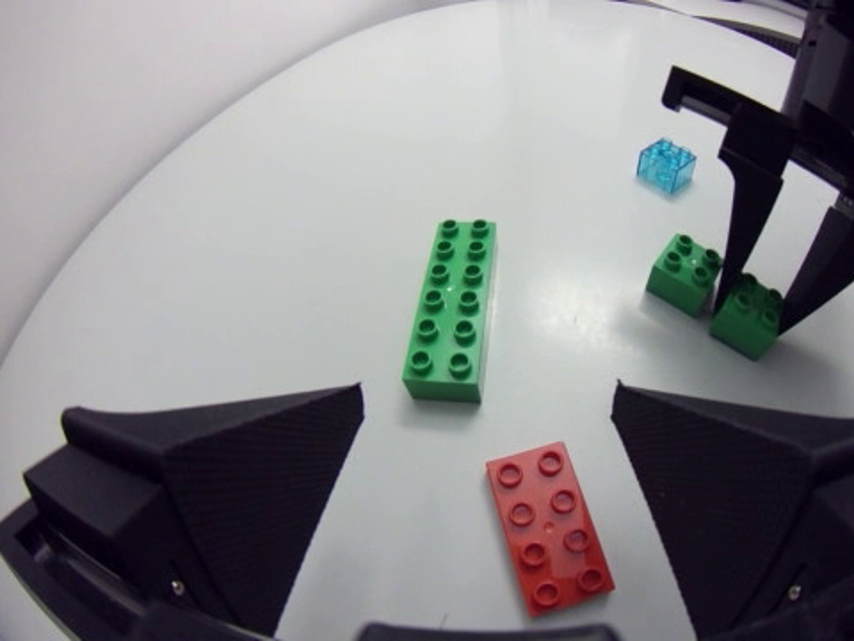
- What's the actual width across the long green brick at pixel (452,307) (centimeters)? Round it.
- 3 centimeters.
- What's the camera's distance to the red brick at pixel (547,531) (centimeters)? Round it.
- 13 centimeters.
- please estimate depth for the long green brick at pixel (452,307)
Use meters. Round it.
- 0.18 meters.
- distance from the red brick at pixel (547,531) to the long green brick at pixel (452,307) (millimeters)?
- 103 millimeters.
